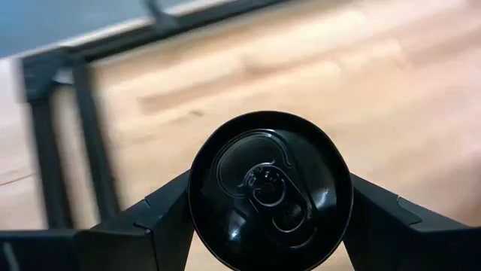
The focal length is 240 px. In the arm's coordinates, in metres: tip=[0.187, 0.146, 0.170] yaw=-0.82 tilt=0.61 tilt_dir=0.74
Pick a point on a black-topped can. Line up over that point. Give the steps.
Black-topped can: pixel (269, 190)
Going straight down, the gripper lands at: (264, 179)
Error right in the picture ~ -0.001 m
Error up in the picture ~ -0.006 m
Picture right, in the arm's axes = (cos(yaw), sin(yaw)) = (cos(-0.82), sin(-0.82)) = (0.682, -0.731)
Picture up, in the arm's axes = (-sin(yaw), cos(yaw)) = (0.731, 0.682)
Move = error right * picture right + error up * picture up = -0.001 * (0.682, -0.731) + (-0.006) * (0.731, 0.682) = (-0.005, -0.003) m
Target = tip + move = (0.187, 0.146) + (-0.005, -0.003) = (0.182, 0.143) m
Distance to move = sqrt((-0.005)**2 + (-0.003)**2) = 0.006 m
Lined up already (within 0.02 m)? 0.006 < 0.02, so yes
